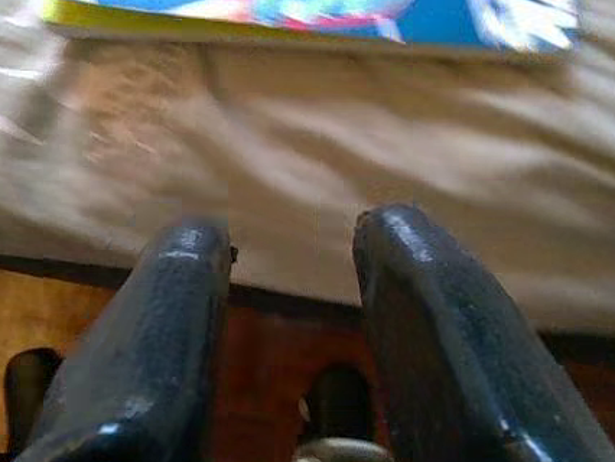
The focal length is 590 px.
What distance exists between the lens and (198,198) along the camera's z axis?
0.256 meters

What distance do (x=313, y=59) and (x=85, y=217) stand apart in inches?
5.02

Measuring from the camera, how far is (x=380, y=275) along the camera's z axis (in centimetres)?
8.8

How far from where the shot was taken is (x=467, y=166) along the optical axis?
234 millimetres

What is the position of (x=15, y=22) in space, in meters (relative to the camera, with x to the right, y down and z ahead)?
(-0.131, -0.093, 0.245)

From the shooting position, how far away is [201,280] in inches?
2.81

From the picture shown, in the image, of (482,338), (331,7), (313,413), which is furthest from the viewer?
(313,413)

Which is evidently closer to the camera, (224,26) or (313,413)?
(224,26)

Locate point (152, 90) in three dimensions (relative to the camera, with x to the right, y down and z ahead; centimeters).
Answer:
(-6.7, -6.0, 24.1)

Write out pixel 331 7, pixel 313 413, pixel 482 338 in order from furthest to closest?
1. pixel 313 413
2. pixel 331 7
3. pixel 482 338

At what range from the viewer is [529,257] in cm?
24.7

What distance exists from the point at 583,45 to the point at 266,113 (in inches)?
5.05

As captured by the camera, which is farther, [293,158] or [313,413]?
[313,413]

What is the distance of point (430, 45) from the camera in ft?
0.733

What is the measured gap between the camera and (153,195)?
25.8 cm

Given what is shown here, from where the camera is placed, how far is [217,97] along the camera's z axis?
0.238m

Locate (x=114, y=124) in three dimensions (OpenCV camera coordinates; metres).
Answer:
(-0.085, -0.046, 0.246)

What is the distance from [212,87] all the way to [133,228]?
0.079 meters

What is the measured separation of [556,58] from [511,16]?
0.024m

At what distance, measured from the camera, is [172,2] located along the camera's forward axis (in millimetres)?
229

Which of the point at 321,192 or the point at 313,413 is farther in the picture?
the point at 313,413

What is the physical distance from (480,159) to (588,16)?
0.070 meters
